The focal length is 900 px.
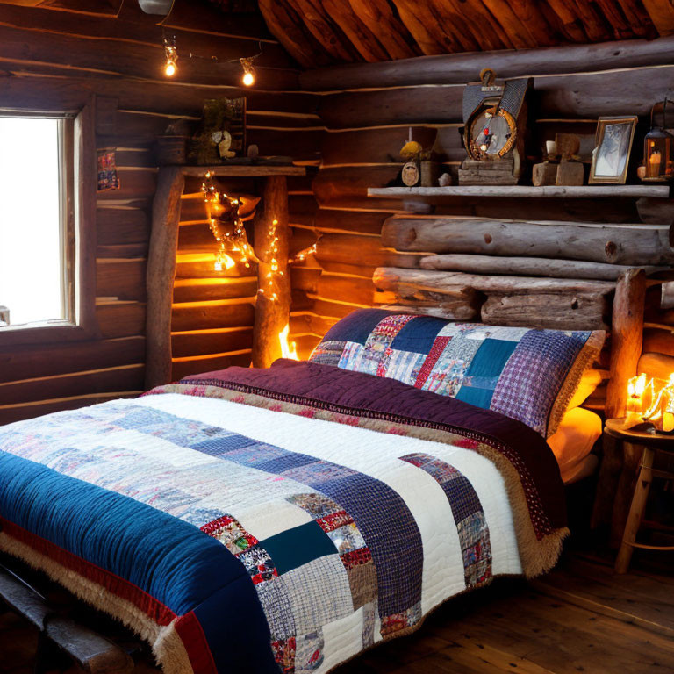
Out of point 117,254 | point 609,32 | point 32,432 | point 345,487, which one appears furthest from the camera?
point 117,254

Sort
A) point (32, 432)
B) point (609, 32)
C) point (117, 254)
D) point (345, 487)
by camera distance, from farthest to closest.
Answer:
point (117, 254) > point (609, 32) > point (32, 432) > point (345, 487)

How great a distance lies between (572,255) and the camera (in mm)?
4383

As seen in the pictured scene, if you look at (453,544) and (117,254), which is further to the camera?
(117,254)

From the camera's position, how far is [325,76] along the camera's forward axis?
5453 mm

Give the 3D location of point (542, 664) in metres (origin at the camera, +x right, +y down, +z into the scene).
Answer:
(0.70, 1.12, 3.09)

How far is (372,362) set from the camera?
172 inches

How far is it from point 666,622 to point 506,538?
2.29ft

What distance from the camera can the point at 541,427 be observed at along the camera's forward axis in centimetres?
375

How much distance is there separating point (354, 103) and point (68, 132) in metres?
1.67

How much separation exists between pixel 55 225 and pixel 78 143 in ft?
1.53

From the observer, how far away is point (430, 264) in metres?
4.93

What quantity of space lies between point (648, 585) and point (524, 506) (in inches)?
30.7

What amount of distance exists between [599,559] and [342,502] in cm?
167

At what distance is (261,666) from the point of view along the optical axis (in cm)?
245

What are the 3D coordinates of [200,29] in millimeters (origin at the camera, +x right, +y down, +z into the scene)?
(-771, -1737, 5105)

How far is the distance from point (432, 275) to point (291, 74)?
1.68 meters

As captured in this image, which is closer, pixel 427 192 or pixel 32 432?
pixel 32 432

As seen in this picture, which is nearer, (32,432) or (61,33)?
(32,432)

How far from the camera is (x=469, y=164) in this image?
4.56m

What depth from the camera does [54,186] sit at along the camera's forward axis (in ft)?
15.9

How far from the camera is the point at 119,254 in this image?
5000 mm

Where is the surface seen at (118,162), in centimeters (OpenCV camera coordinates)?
(-119, -94, 489)
